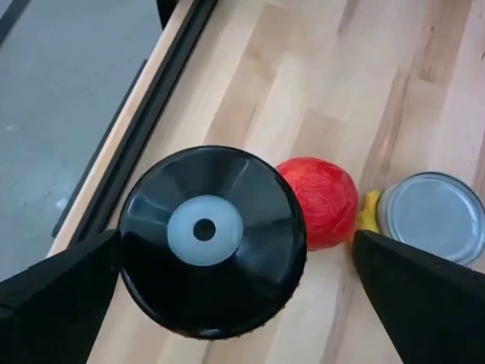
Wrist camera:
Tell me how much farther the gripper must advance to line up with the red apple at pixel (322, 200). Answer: 13.0 cm.
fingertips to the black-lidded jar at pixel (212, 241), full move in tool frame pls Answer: 0.9 cm left, 0.3 cm up, 0.4 cm back.
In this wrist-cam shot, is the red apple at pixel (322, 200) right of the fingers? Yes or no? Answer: Yes.
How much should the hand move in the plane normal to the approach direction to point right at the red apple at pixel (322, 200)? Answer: 7.4 cm right, 3.9 cm down.
